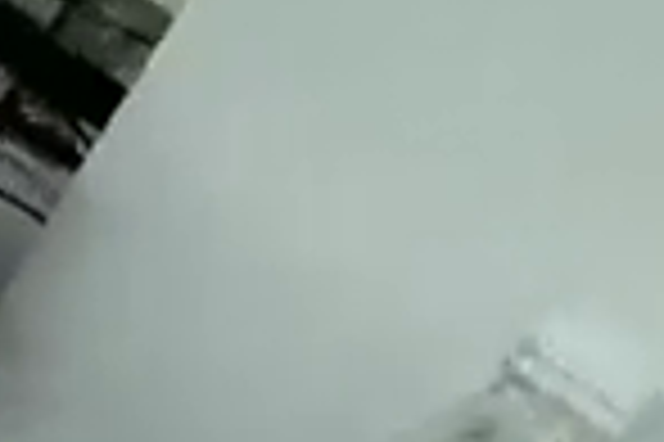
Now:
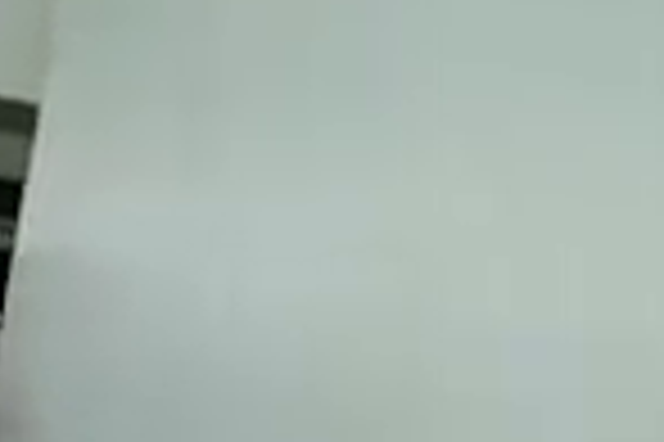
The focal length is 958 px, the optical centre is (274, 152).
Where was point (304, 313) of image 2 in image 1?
[484, 214]
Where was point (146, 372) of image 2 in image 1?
[291, 211]
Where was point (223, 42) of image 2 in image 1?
[448, 2]
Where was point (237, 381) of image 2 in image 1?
[399, 242]
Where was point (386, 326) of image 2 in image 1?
[556, 241]
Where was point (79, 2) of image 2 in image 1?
out of view
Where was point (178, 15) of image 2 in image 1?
out of view
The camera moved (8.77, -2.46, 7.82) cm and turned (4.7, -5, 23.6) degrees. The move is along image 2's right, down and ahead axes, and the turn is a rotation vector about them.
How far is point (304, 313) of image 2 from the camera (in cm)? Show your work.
Same point in image 1: (484, 214)
Lens distortion: small
Corrected for the turn = (484, 214) rotated by (-4.7, 5, -23.6) degrees = (596, 184)
Shift in x = 596 - 304 = 292 px
Pixels from centre = 596 - 274 = 322 px
Depth = (focal length · move right - pixels from centre · move ahead) / shift = (958 · 8.77 - 322 · 7.82) / 292 = (8401.66 - 2518.04) / 292 = 5883.62 / 292 = 20.1 cm
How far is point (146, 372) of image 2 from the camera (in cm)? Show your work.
Same point in image 1: (291, 211)
Lens distortion: small
Corrected for the turn = (291, 211) rotated by (-4.7, 5, -23.6) degrees = (412, 260)
Shift in x = 412 - 146 = 266 px
Pixels from centre = 412 - 274 = 138 px
Depth = (focal length · move right - pixels from centre · move ahead) / shift = (958 · 8.77 - 138 · 7.82) / 266 = (8401.66 - 1079.16) / 266 = 7322.5 / 266 = 27.5 cm
